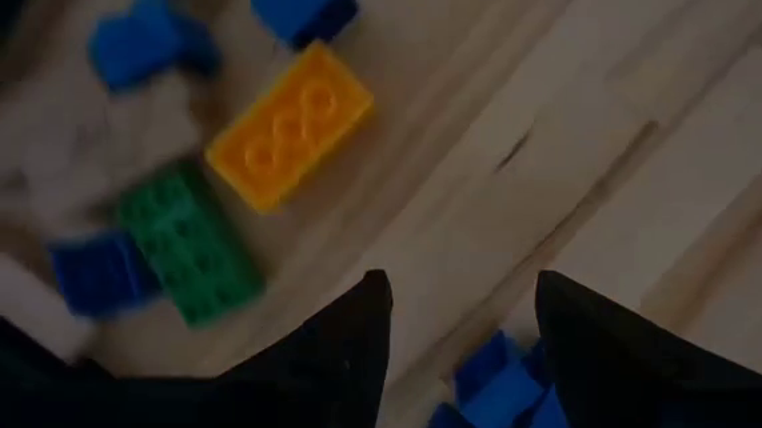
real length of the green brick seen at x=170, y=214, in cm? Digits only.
6.3
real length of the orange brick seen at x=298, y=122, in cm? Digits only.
6.5
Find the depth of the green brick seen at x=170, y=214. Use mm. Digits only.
180
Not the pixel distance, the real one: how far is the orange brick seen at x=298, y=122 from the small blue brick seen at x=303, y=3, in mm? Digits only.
42
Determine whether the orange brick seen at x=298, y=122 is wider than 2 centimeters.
yes
